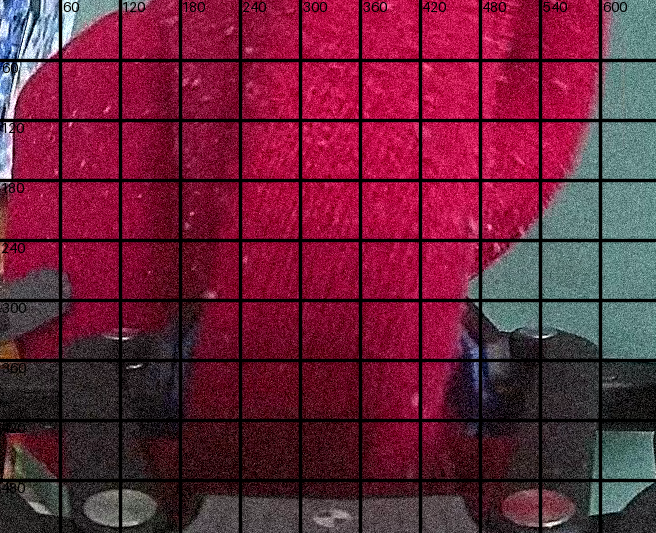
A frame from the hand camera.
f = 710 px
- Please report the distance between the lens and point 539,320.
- 15 centimetres
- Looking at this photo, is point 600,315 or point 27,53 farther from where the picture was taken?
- point 27,53
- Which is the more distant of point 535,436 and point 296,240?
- point 296,240
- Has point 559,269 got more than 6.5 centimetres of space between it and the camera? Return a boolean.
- true
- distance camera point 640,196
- 13 centimetres
